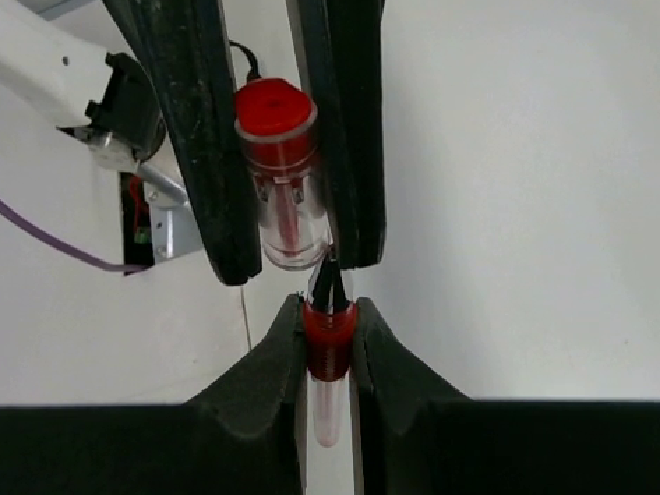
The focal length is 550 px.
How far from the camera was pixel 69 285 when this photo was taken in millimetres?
602

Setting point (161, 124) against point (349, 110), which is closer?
point (349, 110)

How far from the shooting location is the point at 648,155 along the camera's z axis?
1.487ft

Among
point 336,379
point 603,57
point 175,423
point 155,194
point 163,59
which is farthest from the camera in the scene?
point 155,194

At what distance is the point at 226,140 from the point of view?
64mm

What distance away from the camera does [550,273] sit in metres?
0.452

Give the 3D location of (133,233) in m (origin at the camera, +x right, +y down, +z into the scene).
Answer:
(-0.212, -0.015, 0.596)

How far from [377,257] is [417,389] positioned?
0.94 inches

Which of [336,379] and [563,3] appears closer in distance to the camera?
[336,379]

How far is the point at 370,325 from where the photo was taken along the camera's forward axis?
0.390 ft

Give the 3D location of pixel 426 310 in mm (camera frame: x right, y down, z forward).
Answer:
(83, 54, 476)

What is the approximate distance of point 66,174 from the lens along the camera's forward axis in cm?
65.2

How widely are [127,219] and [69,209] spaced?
0.282 feet

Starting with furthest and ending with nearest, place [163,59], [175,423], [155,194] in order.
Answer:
[155,194] → [163,59] → [175,423]

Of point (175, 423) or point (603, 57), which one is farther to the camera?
point (603, 57)

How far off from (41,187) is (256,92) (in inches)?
27.07

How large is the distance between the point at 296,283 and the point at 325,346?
1.333 feet

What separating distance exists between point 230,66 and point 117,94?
0.425 m

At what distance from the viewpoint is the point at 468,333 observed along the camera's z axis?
1.506ft

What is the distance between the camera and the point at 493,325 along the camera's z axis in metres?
0.455

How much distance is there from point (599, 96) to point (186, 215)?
413 millimetres

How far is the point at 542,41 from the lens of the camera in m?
0.514

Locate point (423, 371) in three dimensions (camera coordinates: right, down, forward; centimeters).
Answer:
(1.6, 2.1, 9.4)
